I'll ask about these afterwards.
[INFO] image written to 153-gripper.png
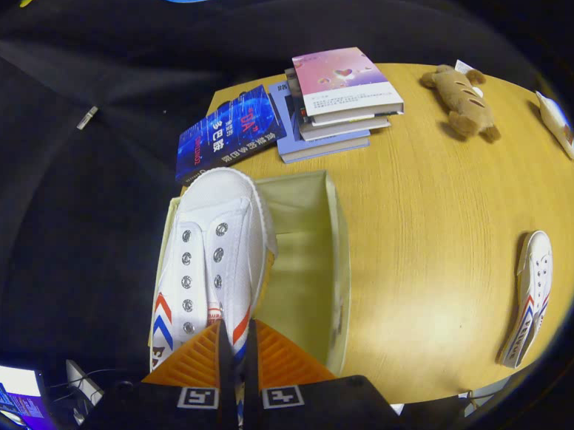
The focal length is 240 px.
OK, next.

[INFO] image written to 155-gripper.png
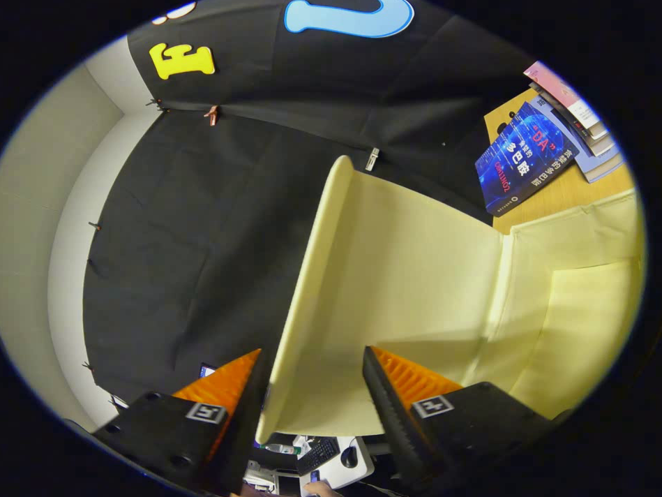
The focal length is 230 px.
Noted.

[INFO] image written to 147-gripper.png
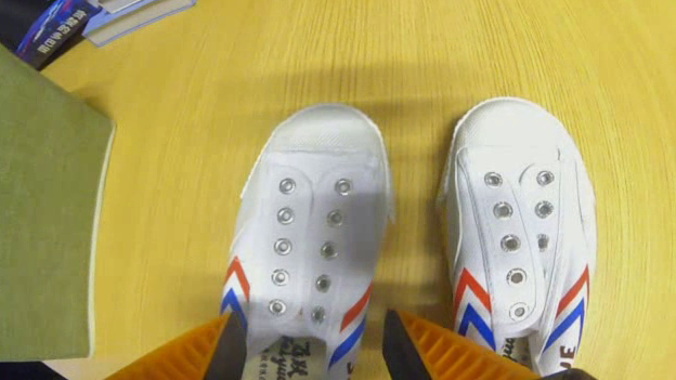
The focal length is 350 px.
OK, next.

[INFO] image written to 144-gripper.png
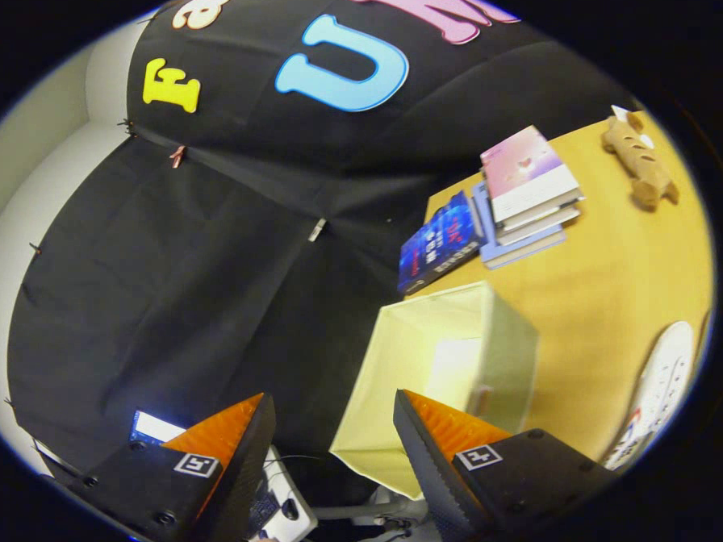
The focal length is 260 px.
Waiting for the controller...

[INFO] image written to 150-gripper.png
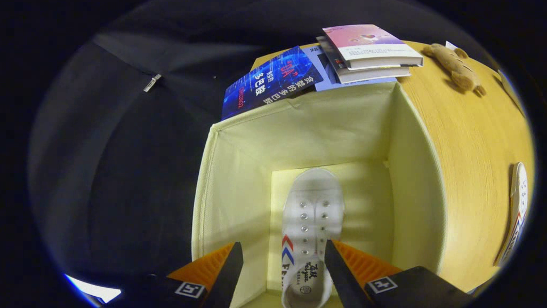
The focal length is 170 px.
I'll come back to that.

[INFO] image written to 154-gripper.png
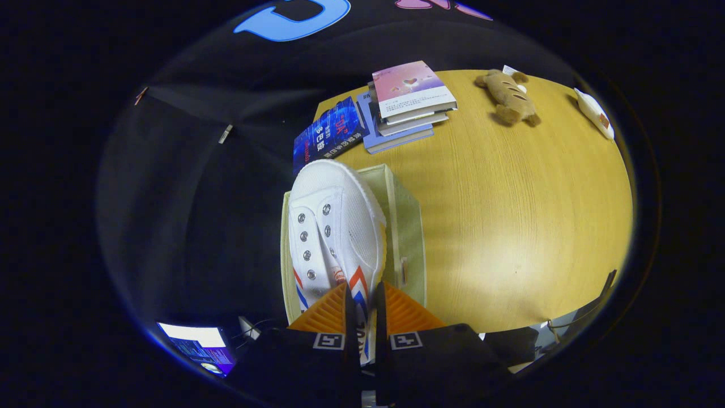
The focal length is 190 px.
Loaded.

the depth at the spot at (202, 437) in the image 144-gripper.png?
around 7.0 centimeters
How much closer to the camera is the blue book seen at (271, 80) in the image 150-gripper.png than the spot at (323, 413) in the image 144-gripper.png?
43.8 centimeters
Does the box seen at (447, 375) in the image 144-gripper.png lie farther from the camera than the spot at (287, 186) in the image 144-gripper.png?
no
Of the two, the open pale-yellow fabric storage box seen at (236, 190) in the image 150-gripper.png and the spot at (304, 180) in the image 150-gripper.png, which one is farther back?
the spot at (304, 180) in the image 150-gripper.png
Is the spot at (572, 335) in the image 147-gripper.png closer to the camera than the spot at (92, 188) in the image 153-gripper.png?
yes
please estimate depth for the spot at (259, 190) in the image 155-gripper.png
around 76.3 centimeters
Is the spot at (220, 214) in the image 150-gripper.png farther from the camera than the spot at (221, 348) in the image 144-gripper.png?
no
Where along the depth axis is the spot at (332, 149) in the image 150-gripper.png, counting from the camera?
around 22.3 centimeters
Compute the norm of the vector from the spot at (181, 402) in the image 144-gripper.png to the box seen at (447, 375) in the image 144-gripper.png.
around 83.0 centimeters
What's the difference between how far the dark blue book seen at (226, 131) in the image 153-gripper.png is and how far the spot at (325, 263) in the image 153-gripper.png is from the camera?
around 12.2 centimeters
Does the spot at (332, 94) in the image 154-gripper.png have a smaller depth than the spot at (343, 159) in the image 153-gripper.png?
no
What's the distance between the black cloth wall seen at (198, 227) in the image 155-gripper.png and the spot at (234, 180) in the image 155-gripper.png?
around 24.0 centimeters
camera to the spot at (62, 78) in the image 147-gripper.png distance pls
around 38.2 centimeters
